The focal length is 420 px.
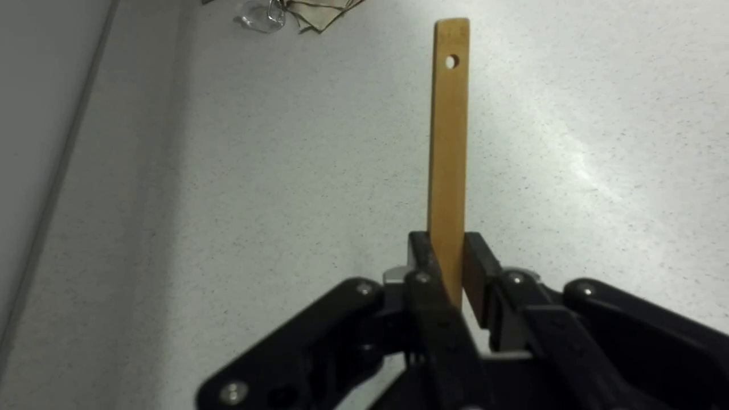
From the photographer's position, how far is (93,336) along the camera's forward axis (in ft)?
1.149

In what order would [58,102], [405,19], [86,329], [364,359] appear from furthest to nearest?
[405,19], [58,102], [86,329], [364,359]

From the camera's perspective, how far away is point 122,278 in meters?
0.401

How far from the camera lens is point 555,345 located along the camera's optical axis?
0.296ft

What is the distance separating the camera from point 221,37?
630 millimetres

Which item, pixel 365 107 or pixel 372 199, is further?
pixel 365 107

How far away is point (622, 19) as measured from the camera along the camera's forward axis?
1.302ft

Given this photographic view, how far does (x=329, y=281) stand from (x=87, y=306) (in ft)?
0.677

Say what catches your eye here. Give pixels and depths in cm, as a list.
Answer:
- flat wooden handle (449,142): 15.9 cm

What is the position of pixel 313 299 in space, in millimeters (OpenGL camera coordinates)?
(-44, -78, -346)

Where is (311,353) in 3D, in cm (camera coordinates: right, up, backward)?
(-1.2, -3.4, -9.5)

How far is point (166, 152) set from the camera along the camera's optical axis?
518 mm

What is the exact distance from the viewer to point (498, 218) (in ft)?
1.086

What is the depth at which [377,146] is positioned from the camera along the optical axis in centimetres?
41.2

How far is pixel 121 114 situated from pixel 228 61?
16.7cm

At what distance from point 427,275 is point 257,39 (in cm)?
56.2

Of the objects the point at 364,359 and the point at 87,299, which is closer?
the point at 364,359

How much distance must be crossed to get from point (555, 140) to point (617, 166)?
0.052 metres
